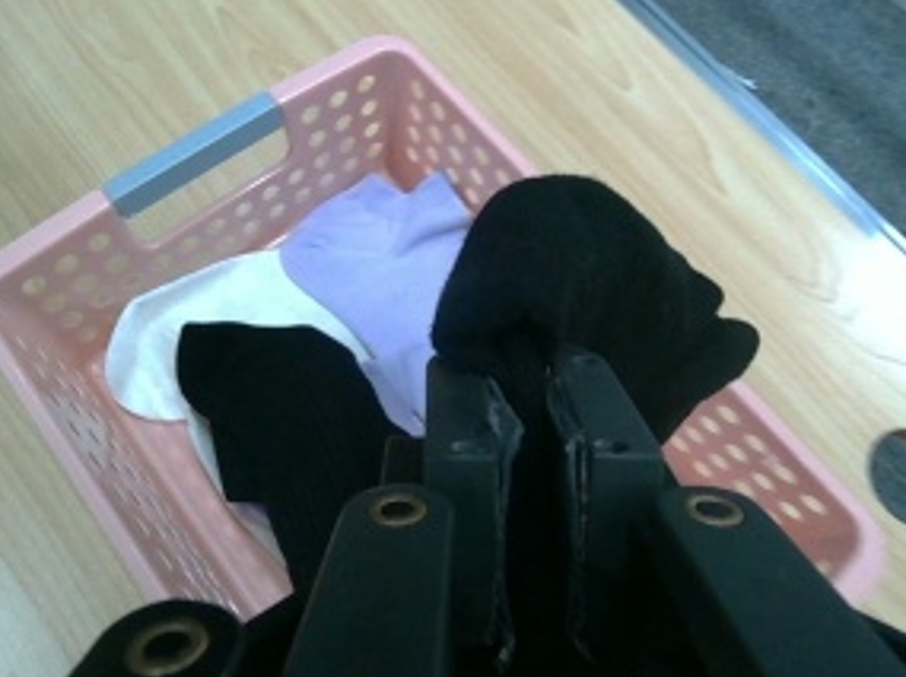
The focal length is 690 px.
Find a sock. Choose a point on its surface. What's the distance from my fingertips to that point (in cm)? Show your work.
Where the fingertips would meet: at (504, 398), depth ~ 11.2 cm
Sock: at (281, 392), depth ~ 28.7 cm
Forward = object depth - fingertip depth = 28.7 - 11.2 = 17.5 cm
Right of the fingertips ~ -7.9 cm
Down from the fingertips ~ 0.8 cm
Total distance = sqrt(forward**2 + right**2 + down**2) = sqrt(17.5**2 + (-7.9)**2 + 0.8**2) = 19.2 cm
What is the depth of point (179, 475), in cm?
31.5
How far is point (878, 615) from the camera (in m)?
0.32
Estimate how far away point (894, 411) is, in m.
0.35
